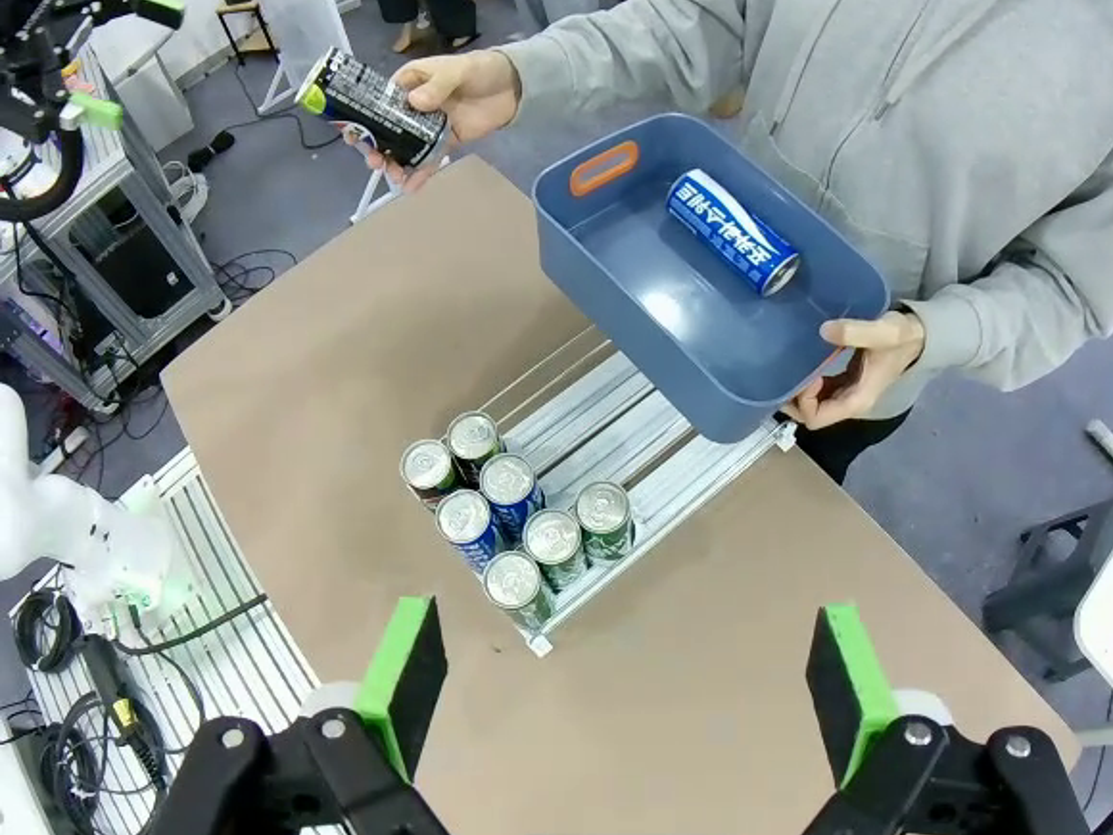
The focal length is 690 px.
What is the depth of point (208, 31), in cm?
244.9
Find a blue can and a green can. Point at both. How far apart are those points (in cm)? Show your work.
Blue can: at (701, 204), depth ~ 61.2 cm
Green can: at (603, 503), depth ~ 62.2 cm
Difference across the image ~ 28.9 cm
Depth difference = 62.2 - 61.2 = 1.0 cm
Distance = sqrt(difference across the image**2 + depth difference**2) = sqrt(28.9**2 + 1.0**2) = 28.9 cm
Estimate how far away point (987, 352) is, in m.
0.556
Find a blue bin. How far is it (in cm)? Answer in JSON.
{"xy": [726, 350], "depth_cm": 61.7}
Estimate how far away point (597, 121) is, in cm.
225.4
